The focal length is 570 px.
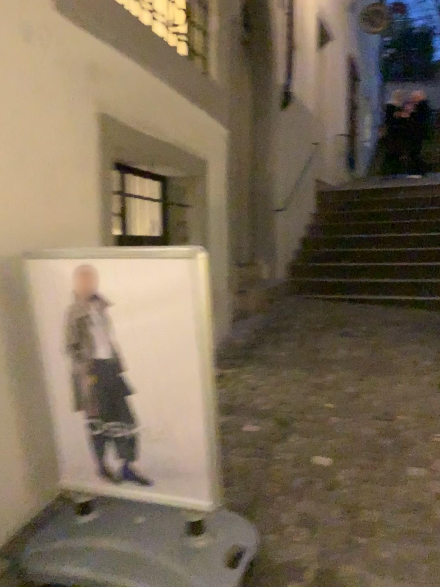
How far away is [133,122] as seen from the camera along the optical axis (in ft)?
10.2

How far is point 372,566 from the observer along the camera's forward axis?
6.46 ft

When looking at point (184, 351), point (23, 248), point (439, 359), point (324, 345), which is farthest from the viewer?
point (324, 345)

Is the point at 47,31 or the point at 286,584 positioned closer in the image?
the point at 286,584

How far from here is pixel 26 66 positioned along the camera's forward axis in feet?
7.26

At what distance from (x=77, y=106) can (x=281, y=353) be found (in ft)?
8.22

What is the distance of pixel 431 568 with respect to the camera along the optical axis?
1.95 m

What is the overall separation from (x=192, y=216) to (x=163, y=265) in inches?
103

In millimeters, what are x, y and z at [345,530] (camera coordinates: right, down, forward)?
(475, 896, 2169)

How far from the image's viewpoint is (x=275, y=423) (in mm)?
3166

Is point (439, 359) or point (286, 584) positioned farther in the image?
point (439, 359)

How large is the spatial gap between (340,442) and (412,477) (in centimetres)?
45

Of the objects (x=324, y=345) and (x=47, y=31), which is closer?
(x=47, y=31)

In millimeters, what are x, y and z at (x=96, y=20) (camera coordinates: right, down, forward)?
(-581, -1280, 2698)

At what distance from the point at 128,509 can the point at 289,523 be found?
631mm

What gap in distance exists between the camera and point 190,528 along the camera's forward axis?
1960mm

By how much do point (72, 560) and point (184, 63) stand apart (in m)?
3.09

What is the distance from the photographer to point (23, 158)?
2.22m

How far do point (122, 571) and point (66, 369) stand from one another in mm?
696

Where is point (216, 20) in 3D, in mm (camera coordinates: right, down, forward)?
(-24, -2182, 4580)

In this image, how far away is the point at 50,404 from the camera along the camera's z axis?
7.76 ft

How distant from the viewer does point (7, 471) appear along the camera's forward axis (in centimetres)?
216

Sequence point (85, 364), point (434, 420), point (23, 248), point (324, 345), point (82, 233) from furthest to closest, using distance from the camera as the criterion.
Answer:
1. point (324, 345)
2. point (434, 420)
3. point (82, 233)
4. point (23, 248)
5. point (85, 364)
